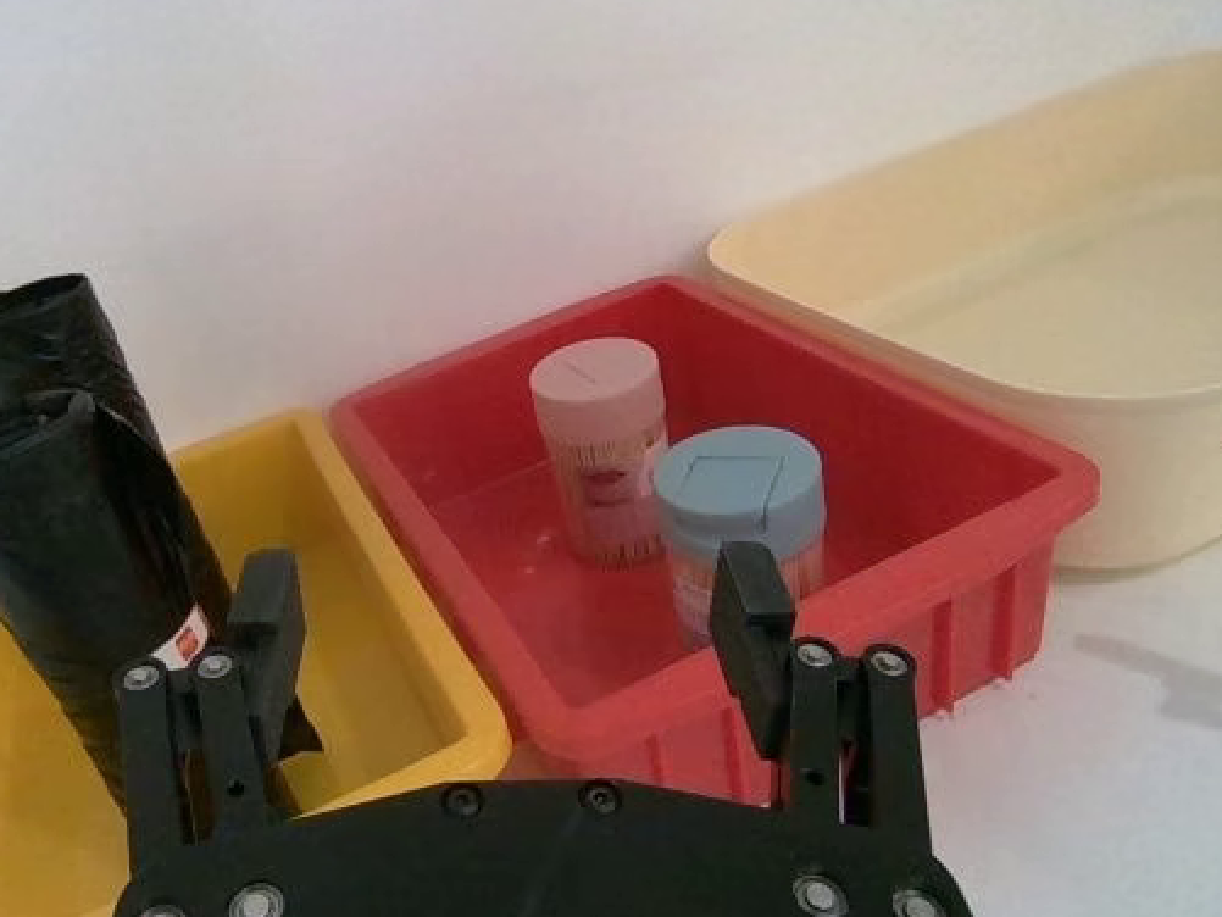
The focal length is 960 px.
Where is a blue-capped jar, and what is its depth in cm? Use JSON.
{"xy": [735, 481], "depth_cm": 29.1}
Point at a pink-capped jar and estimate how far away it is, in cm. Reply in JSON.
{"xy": [601, 403], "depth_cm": 36.0}
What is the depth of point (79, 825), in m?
0.356
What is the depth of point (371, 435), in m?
0.435
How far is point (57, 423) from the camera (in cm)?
23.4
